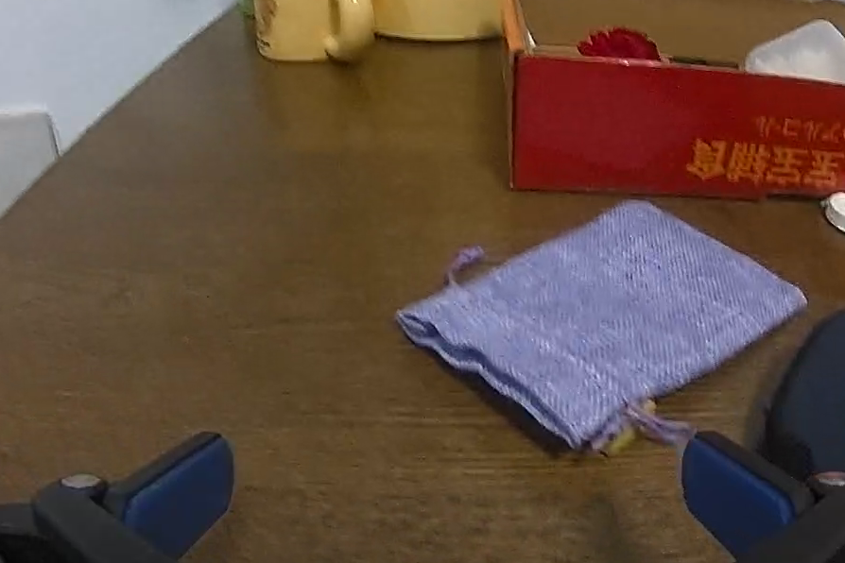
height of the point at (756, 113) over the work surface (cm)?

5.2

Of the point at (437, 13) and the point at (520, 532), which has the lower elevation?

point at (520, 532)

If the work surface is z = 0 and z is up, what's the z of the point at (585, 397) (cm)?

2.3

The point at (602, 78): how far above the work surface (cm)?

6.4

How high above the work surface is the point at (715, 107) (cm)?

5.3

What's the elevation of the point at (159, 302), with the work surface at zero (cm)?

0.0

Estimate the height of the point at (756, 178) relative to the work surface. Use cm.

1.6

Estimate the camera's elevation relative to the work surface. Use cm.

17.1

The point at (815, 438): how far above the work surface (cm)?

2.1

